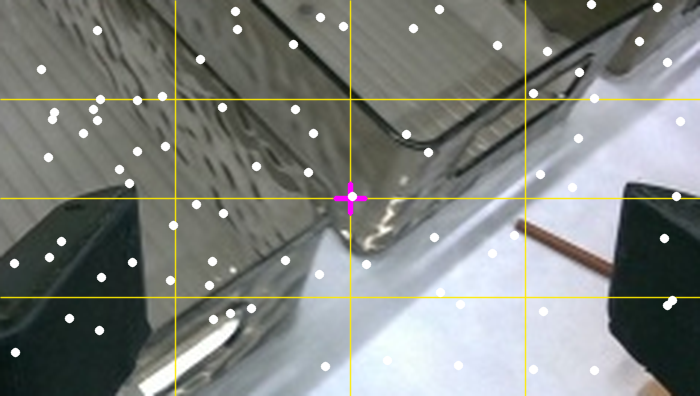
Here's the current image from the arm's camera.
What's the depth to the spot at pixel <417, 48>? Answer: The spot at pixel <417, 48> sits about 33.7 cm away.
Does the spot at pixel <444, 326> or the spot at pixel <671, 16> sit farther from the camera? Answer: That would be the spot at pixel <671, 16>.
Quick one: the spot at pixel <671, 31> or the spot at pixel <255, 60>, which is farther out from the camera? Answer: the spot at pixel <671, 31>
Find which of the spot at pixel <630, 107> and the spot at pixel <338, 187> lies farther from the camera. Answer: Looks like the spot at pixel <630, 107>.
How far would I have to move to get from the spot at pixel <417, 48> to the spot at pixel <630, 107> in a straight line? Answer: About 11.8 cm apart.
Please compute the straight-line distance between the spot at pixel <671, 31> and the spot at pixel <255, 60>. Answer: It's about 24.7 cm.
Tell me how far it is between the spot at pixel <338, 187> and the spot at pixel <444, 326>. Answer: They're about 6.8 cm apart.
